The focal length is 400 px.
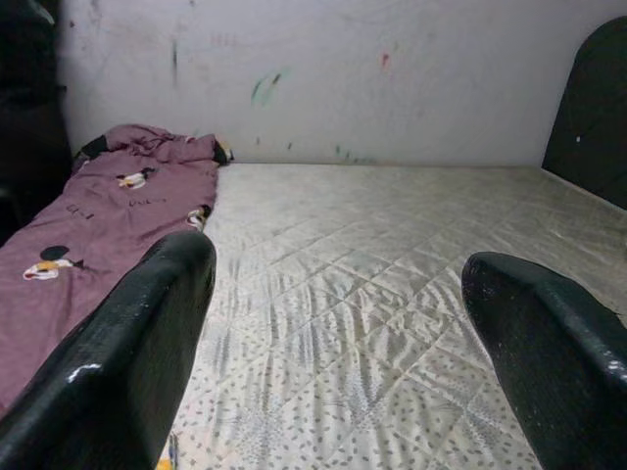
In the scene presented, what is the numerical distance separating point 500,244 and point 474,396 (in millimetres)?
500

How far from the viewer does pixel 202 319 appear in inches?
3.94

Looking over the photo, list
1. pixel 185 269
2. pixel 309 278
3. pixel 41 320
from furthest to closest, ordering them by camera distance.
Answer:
pixel 309 278
pixel 41 320
pixel 185 269

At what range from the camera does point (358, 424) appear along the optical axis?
1.614 ft

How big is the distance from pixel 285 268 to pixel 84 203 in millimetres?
555

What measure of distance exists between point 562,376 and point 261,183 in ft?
3.93

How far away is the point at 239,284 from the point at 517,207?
2.820 ft

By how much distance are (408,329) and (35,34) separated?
1149 mm

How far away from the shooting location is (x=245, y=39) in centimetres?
126.0

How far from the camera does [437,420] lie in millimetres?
501

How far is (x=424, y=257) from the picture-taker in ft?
2.87

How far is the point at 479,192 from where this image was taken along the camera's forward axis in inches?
49.33

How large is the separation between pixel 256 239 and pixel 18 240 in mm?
498

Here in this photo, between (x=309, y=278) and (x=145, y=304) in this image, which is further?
(x=309, y=278)

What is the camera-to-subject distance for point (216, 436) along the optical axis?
0.47 metres

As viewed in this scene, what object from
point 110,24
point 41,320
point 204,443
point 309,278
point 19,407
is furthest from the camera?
point 110,24

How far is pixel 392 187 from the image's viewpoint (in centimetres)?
126.0

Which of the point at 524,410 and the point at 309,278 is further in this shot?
the point at 309,278

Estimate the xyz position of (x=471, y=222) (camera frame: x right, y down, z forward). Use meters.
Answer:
(0.405, -0.031, 1.048)

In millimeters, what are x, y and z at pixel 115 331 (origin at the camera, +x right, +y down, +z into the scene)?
(-31, 15, 61)

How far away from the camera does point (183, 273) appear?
8.1 cm

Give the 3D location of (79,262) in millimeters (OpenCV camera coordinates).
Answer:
(-458, 55, 769)

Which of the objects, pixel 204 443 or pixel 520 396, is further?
pixel 204 443
